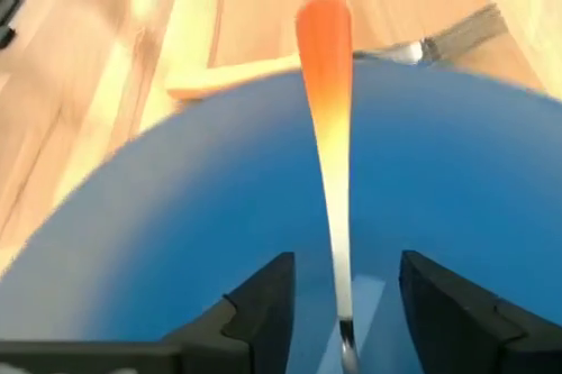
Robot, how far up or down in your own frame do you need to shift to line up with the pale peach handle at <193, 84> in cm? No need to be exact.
4 up
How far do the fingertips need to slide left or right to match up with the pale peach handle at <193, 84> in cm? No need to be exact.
9 to the left
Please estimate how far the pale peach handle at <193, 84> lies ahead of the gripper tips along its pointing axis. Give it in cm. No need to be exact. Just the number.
15
